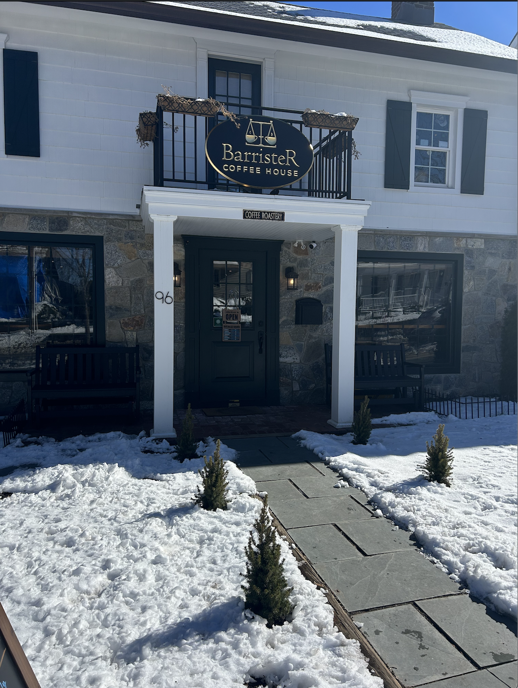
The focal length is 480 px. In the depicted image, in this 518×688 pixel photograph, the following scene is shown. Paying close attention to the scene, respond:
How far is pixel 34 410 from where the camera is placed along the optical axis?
654 centimetres

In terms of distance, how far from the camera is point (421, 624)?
103 inches

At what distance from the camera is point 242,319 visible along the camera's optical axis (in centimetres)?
790

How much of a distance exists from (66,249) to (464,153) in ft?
22.6

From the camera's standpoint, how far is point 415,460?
17.4 feet

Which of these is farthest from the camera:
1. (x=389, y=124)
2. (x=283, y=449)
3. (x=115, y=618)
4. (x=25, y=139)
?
(x=389, y=124)

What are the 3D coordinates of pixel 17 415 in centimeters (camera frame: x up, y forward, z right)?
(-96, 649, -324)

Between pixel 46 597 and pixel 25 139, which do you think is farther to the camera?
pixel 25 139

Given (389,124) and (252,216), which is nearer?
(252,216)

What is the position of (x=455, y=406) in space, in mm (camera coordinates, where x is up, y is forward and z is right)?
(-1039, 8039, 3264)

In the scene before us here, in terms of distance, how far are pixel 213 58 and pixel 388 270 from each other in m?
4.41

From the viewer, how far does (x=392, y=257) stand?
8414 millimetres

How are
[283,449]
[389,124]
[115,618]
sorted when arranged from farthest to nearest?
1. [389,124]
2. [283,449]
3. [115,618]

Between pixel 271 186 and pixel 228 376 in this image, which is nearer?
pixel 271 186

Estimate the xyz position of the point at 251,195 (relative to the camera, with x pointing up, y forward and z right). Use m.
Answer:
(1.86, 6.03, -0.10)

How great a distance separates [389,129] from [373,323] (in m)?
3.28

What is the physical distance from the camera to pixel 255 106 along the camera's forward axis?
621 centimetres

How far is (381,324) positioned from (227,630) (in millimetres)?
6623

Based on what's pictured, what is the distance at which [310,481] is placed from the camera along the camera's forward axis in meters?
4.72

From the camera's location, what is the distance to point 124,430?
21.0ft

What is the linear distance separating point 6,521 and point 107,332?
3.95 meters

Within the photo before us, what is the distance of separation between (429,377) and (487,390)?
1.20 metres

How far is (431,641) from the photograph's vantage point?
2486 mm
